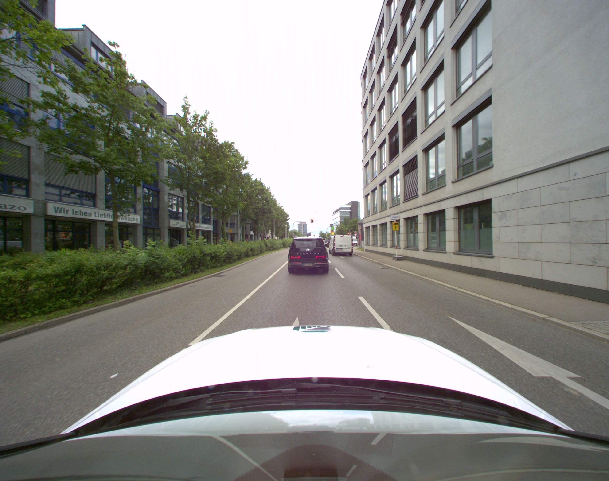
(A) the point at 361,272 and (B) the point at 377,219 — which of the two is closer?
(A) the point at 361,272

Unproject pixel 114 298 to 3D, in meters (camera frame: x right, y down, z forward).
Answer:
(-5.38, 1.62, 6.32)

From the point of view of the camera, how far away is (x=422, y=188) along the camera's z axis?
1278cm

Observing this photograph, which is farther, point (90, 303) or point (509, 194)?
point (509, 194)

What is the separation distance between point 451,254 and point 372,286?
17.1 ft

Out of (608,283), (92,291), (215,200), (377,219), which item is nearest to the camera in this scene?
(608,283)

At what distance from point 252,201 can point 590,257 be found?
43.6 metres

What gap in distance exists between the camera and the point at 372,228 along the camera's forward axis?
23515 mm

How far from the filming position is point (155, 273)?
8.51 m

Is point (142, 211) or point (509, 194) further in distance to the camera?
point (142, 211)

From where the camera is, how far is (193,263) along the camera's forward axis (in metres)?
10.4

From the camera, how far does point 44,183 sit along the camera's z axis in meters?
13.1

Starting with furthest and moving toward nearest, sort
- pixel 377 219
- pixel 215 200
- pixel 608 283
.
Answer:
pixel 215 200 > pixel 377 219 > pixel 608 283

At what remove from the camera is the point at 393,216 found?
1554cm

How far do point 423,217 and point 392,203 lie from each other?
5671 mm

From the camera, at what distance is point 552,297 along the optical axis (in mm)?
5425

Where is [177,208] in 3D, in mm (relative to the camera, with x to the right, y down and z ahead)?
(-16036, -3656, 27847)

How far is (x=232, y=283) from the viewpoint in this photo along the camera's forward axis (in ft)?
28.5

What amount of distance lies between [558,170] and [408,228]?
9711 mm

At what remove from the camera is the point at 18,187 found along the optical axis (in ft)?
39.0

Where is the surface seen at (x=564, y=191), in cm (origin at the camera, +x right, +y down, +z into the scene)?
(636, -118, 568)

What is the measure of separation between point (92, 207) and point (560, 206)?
2391 cm

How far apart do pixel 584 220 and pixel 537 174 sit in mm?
1689
